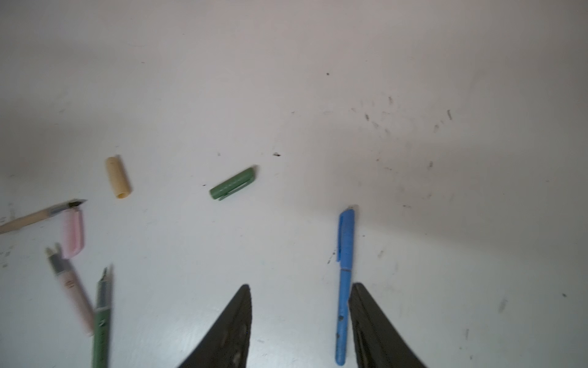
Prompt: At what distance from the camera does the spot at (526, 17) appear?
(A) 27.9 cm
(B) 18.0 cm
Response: A

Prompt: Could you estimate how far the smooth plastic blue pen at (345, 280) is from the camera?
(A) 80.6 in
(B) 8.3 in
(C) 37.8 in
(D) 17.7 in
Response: B

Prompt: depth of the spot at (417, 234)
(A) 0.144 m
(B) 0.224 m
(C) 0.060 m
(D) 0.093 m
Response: B

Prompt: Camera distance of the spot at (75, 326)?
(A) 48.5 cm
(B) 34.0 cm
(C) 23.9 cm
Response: C

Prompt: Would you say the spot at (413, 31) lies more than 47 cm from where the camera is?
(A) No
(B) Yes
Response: A

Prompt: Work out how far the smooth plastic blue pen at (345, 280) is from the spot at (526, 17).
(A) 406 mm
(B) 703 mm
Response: A

